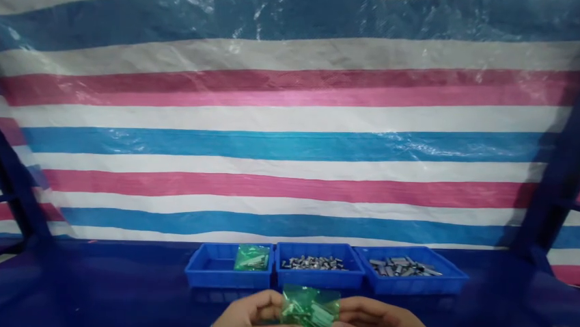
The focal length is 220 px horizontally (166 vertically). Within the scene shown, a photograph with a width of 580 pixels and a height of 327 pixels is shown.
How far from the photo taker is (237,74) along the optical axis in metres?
0.384

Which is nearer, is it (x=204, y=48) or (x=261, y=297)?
(x=261, y=297)

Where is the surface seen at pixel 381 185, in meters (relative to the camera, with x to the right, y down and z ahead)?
(0.187, 0.060, 0.469)

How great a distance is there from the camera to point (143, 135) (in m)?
0.451

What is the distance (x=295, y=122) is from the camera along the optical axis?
0.424 metres

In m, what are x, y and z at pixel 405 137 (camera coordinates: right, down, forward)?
(0.219, -0.064, 0.449)

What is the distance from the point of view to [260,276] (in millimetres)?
337

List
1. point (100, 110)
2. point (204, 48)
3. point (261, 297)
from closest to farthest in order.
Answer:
1. point (261, 297)
2. point (204, 48)
3. point (100, 110)

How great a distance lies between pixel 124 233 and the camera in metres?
0.519

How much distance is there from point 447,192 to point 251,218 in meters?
0.426

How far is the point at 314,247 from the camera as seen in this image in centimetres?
44.1

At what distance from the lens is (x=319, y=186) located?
48.1cm

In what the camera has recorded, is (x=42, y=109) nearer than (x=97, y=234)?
Yes

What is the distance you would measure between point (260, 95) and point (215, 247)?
0.405 meters

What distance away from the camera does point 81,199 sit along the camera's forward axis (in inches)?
19.68

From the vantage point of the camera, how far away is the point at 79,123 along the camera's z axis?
0.444 meters

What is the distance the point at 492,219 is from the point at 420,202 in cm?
17.7

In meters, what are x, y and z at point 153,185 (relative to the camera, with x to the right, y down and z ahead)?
(-0.329, 0.070, 0.494)

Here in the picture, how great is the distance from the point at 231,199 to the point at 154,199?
19.1 centimetres

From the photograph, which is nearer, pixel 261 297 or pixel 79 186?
pixel 261 297

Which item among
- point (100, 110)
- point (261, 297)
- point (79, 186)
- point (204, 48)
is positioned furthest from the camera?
point (79, 186)

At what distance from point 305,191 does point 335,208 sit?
8.7 centimetres

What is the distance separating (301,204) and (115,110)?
0.479 metres
